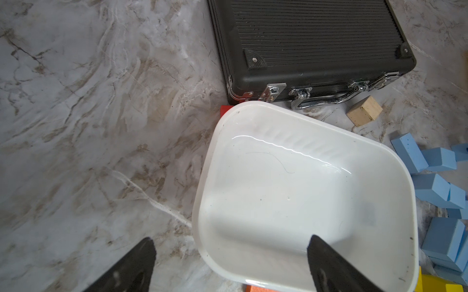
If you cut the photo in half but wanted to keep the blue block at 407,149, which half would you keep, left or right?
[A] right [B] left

[A] right

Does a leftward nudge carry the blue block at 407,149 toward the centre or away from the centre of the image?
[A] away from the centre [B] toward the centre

[B] toward the centre

